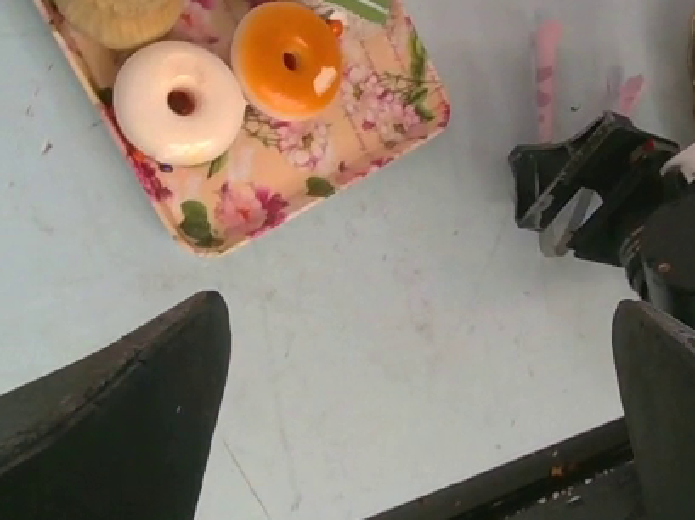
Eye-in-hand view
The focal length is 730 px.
Suppose the picture is rotated 270 degrees counterclockwise. Is the floral tray at 223,201 then in the top or bottom half? Top
In a selfie-style mirrored version of this photo, is the white donut on the left side? No
If the photo is trimmed a little at a time from the top, which of the orange sweet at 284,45 or the white donut gets cut off first? The orange sweet
